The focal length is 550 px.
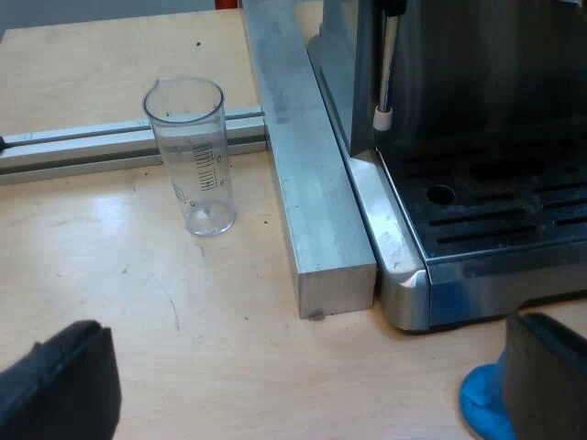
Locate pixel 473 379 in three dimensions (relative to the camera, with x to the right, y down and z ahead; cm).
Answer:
(10.3, 8.7, 33.6)

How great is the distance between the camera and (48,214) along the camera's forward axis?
1.504 ft

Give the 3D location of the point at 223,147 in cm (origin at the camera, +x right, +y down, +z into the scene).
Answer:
(-5.4, -6.0, 38.5)

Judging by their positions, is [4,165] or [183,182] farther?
[4,165]

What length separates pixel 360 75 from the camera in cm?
37.2

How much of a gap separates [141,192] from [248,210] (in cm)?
9.5

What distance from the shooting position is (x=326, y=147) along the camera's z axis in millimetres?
428

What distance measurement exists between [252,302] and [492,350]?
0.540 feet

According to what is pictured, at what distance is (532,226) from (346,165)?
13.7 cm

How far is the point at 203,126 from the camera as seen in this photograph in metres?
0.358

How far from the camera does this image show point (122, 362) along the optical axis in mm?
366

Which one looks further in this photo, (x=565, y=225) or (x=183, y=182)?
(x=183, y=182)

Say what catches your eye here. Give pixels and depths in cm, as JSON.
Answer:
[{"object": "light wooden tabletop", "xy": [109, 276], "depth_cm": 41.4}]

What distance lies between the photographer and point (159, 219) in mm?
451

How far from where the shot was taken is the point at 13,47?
63.1 cm

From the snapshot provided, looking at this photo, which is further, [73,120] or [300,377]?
[73,120]

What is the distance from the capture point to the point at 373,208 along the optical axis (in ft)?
1.246

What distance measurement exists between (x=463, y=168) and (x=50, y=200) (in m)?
0.333
